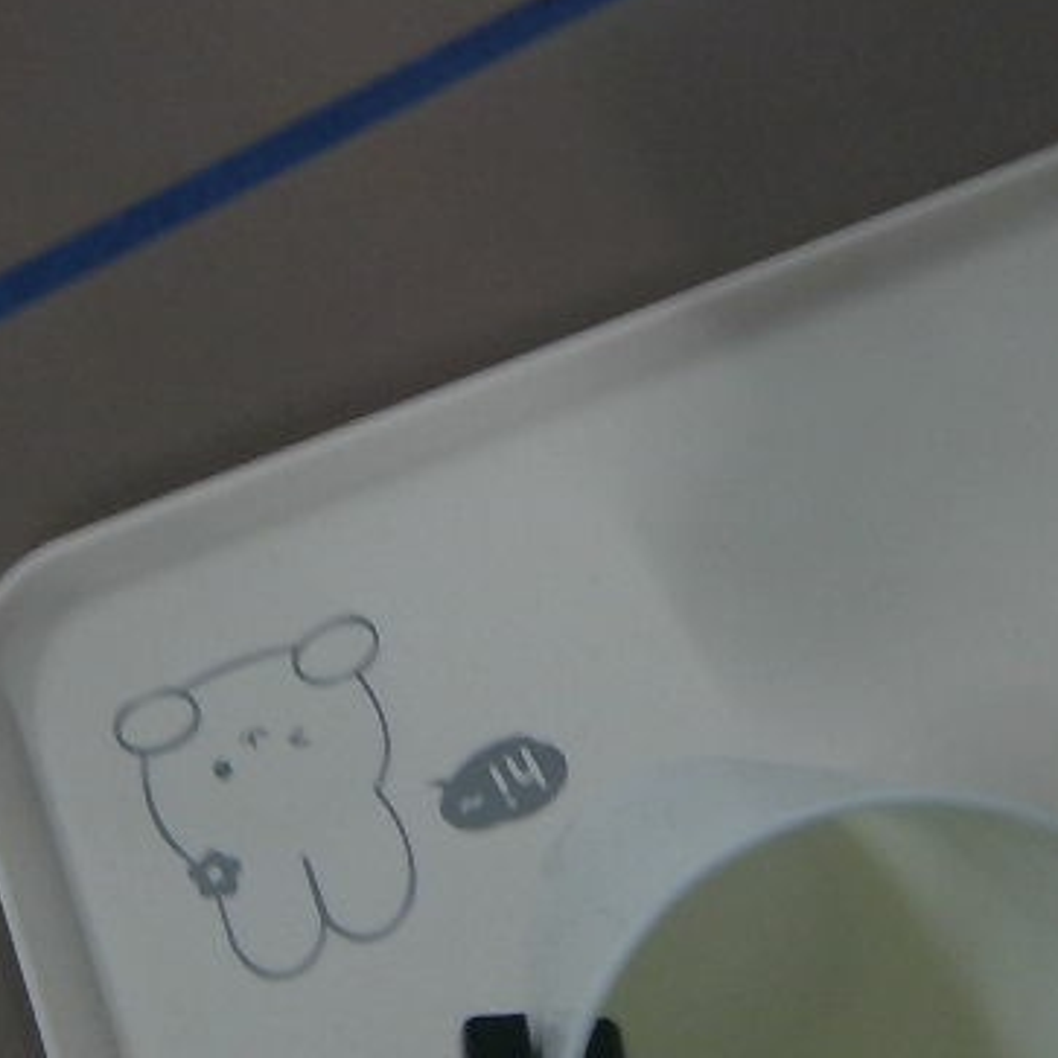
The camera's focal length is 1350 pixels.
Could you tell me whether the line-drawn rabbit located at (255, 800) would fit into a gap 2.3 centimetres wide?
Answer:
no
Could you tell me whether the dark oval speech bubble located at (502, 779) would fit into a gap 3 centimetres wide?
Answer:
yes
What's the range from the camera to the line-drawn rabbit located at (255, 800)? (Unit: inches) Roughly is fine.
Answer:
11 inches
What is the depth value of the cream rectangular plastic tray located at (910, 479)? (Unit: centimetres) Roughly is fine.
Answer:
30 centimetres
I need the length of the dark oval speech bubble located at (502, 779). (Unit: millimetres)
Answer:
28 millimetres
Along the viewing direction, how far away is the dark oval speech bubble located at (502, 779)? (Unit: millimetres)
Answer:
289 millimetres
